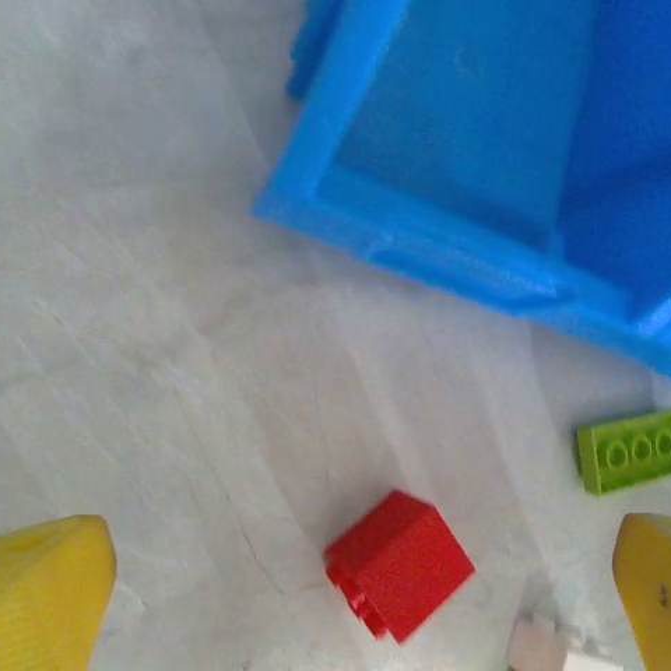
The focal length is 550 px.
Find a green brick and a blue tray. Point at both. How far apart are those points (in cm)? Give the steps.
Green brick: at (628, 453), depth ~ 26.0 cm
Blue tray: at (587, 167), depth ~ 26.3 cm
Gap in the image plane ~ 13.9 cm
Depth gap = 26.3 - 26.0 = 0.3 cm
Straight-line distance = sqrt(gap in the image plane**2 + depth gap**2) = sqrt(13.9**2 + 0.3**2) = 13.9 cm
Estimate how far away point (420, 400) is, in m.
0.23
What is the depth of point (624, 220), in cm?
23.2
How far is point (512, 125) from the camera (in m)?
0.26
